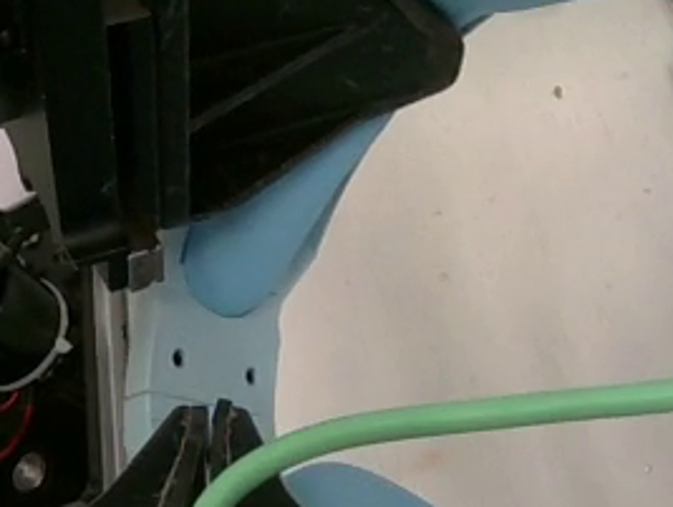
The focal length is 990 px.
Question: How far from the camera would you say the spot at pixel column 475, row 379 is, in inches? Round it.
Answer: 17 inches

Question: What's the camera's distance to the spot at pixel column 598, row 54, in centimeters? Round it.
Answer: 48 centimeters

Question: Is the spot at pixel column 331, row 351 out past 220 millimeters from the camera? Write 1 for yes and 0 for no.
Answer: 1

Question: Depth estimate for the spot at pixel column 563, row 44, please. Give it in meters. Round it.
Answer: 0.49 meters

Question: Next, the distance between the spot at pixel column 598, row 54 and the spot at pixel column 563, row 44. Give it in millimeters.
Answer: 19 millimeters

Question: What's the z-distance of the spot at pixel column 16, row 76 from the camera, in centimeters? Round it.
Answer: 15 centimeters

